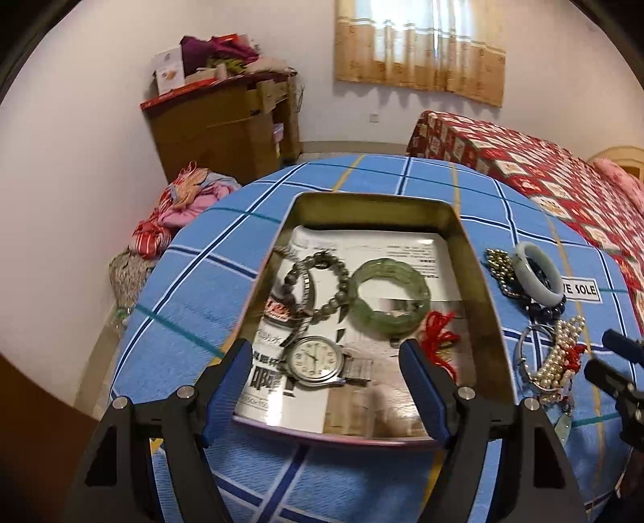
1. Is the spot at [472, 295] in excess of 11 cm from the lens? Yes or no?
Yes.
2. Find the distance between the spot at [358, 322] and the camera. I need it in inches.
6.9 in.
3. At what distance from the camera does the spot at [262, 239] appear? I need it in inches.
9.3 in.
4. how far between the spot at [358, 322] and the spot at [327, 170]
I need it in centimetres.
25.2 cm.
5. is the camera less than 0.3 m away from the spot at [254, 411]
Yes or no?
Yes.
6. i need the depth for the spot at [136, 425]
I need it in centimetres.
5.4 cm.
